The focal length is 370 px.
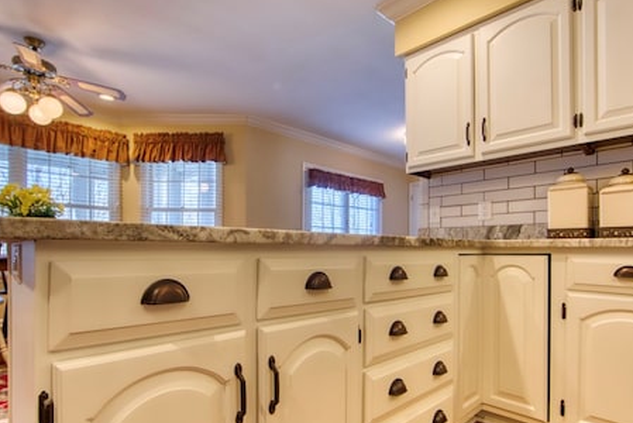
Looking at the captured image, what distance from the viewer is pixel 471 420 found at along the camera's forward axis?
1714 millimetres

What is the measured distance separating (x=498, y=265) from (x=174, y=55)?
9.78 ft

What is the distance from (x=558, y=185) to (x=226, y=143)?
3679 mm

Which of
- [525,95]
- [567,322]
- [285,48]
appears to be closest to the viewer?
[567,322]

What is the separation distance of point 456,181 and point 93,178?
13.1 feet

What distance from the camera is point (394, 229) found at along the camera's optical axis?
6667 mm

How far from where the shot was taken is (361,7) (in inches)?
103

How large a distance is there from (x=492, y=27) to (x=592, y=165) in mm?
868

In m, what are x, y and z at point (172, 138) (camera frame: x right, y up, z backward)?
(-1.74, 0.85, -4.48)

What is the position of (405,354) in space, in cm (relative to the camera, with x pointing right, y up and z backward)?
(31, -51, -126)

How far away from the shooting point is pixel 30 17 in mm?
2678

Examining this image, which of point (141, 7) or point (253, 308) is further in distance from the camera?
point (141, 7)

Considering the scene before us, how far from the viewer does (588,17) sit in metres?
1.76

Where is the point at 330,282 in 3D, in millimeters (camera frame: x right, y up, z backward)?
(37, -199, -994)

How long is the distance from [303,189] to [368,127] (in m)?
1.19

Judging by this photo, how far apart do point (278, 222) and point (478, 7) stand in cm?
335

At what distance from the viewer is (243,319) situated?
2.67ft

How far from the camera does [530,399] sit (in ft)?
5.15

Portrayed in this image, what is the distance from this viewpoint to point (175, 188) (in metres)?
4.56

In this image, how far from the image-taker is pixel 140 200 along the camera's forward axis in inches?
177

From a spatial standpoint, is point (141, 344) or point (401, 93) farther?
point (401, 93)

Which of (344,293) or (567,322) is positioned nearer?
(344,293)

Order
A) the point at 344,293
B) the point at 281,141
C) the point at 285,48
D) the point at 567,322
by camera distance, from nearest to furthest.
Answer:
1. the point at 344,293
2. the point at 567,322
3. the point at 285,48
4. the point at 281,141
